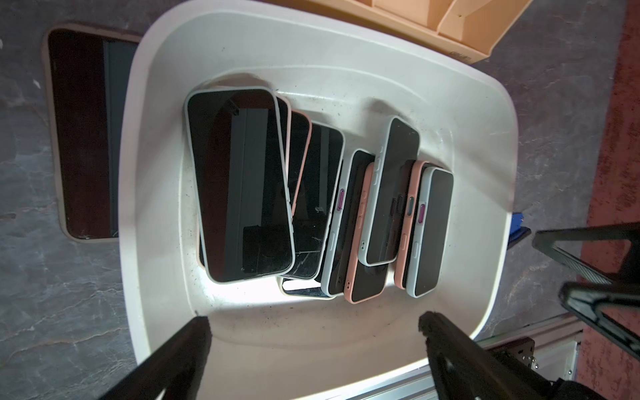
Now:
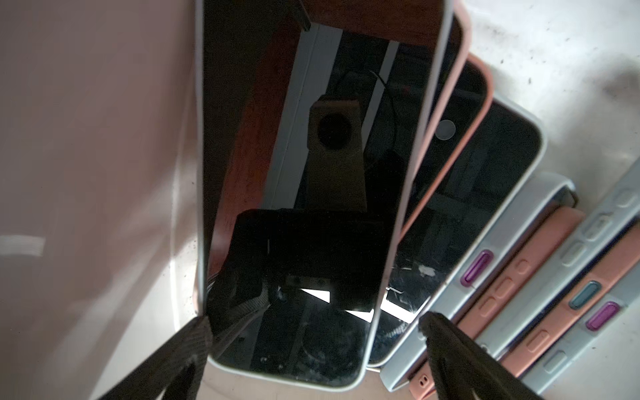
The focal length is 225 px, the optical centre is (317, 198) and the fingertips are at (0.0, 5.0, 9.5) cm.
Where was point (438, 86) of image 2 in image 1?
[282, 124]
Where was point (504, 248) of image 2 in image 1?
[346, 185]
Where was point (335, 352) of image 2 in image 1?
[277, 250]
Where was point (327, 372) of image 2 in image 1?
[276, 263]
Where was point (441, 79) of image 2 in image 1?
[283, 121]
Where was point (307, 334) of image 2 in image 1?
[261, 245]
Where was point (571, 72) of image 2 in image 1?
[355, 107]
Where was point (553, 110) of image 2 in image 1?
[354, 123]
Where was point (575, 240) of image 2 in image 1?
[374, 172]
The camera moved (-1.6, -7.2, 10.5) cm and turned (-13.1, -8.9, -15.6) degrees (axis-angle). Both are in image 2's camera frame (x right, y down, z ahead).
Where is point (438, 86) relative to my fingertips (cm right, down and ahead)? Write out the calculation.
Same point in image 1: (282, 124)
Lens distortion: small
With the camera's turn undone = (282, 124) rotated by (13.1, 8.9, 15.6) degrees = (346, 60)
Shift in x = 346 − 438 = -92 px
Pixels from centre = 346 − 317 = 29 px
Depth = (focal length × move right − pixels from centre × move ahead) / shift = (225 × (-1.6) − 29 × 10.5) / (-92) = (-360 − 304.5) / (-92) = -664.5 / (-92) = 7.2 cm
Right of the camera ≈ 3.9 cm
Down from the camera ≈ -3.4 cm
From the fingertips = (right, down, depth) − fingertips = (3.9, -3.4, 7.2) − (0.0, 5.0, 9.5) = (3.9, -8.4, -2.3) cm
Would the fingertips close on that exact spot? no
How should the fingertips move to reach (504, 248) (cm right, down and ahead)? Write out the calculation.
Same point in image 1: (346, 185)
Lens distortion: small
With the camera's turn undone = (346, 185) rotated by (13.1, 8.9, 15.6) degrees = (394, 145)
Shift in x = 394 − 504 = -110 px
Pixels from centre = 394 − 317 = 77 px
Depth = (focal length × move right − pixels from centre × move ahead) / shift = (225 × (-1.6) − 77 × 10.5) / (-110) = (-360 − 808.5) / (-110) = -1168.5 / (-110) = 10.6 cm
Right of the camera ≈ 8.8 cm
Down from the camera ≈ 2.2 cm
From the fingertips = (right, down, depth) − fingertips = (8.8, 2.2, 10.6) − (0.0, 5.0, 9.5) = (8.8, -2.8, 1.1) cm
Would the fingertips close on that exact spot? no
